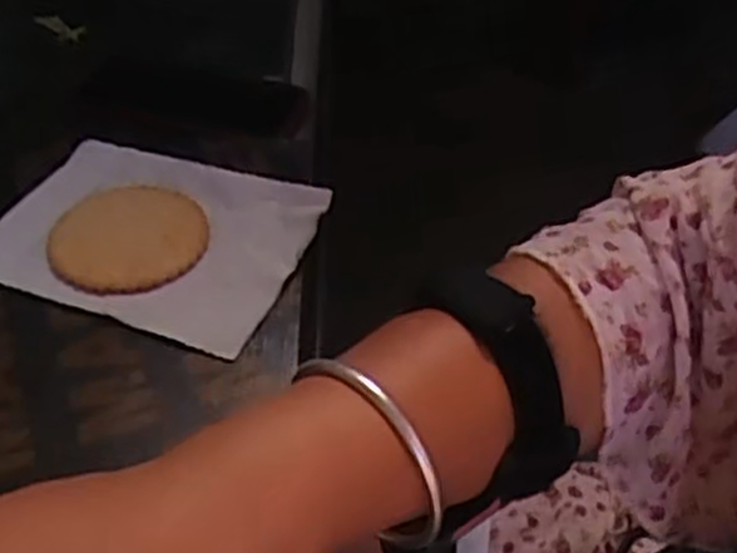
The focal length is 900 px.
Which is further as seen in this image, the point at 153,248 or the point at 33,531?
the point at 153,248

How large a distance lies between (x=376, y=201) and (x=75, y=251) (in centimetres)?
147.0

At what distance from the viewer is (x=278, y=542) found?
0.236m

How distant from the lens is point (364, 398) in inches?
10.42

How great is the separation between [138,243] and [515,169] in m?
1.484

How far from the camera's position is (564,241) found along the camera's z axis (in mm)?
317

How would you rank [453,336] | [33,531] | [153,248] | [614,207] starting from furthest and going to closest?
[153,248], [614,207], [453,336], [33,531]

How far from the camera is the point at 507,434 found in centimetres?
28.5

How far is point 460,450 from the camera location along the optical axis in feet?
0.903

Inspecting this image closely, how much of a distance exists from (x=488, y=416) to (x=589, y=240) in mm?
80

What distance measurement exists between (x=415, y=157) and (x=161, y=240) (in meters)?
1.401

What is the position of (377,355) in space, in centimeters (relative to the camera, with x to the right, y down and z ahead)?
(0.3, 2.5, 28.4)

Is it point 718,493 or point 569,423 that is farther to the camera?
point 718,493

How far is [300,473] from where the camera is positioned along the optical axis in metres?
0.247

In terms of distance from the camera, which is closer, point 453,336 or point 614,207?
point 453,336

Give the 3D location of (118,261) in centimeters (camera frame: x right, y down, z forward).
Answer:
(-12.2, -0.7, 45.3)

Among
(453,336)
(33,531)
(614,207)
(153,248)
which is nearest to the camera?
(33,531)

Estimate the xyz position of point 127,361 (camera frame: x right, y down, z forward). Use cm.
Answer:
(-10.8, 3.9, 41.6)

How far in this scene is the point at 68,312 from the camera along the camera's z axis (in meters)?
0.439

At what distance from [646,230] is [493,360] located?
7.9 cm

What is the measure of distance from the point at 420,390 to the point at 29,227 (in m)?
0.284

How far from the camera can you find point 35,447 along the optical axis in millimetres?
383

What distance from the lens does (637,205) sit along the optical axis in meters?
0.322
